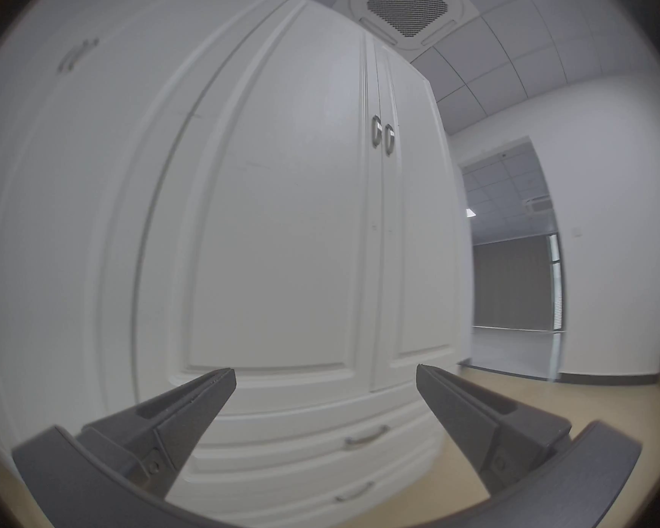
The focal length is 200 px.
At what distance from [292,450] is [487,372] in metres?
2.156

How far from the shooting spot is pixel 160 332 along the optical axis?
0.615ft

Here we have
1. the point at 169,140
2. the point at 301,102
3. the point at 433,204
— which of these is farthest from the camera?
the point at 433,204

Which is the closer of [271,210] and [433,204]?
[271,210]

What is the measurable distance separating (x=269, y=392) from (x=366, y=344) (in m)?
0.191

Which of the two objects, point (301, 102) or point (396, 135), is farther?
point (396, 135)

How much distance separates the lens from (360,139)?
40.8 centimetres

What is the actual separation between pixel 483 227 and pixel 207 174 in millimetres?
6036

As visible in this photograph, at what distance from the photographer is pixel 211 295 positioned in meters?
0.229

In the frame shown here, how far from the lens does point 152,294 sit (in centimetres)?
18.8

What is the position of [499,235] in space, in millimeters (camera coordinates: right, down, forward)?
(4761, -826, 4510)

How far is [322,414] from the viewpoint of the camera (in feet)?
0.923

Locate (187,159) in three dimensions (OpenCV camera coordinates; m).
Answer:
(-0.202, -0.153, 0.222)

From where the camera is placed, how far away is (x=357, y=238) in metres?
0.367

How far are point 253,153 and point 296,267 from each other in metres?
0.195

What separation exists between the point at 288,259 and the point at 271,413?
23.8 cm

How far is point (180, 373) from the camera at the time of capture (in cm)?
19.1

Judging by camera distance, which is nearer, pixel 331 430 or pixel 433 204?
pixel 331 430

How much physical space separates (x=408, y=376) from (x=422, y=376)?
1.317ft

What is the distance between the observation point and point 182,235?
0.216 metres

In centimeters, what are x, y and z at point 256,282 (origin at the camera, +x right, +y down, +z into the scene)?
(-10.3, 2.6, 26.3)

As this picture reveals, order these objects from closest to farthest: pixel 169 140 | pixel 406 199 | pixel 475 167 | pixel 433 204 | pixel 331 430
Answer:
1. pixel 169 140
2. pixel 331 430
3. pixel 406 199
4. pixel 433 204
5. pixel 475 167

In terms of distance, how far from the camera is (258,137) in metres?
0.282
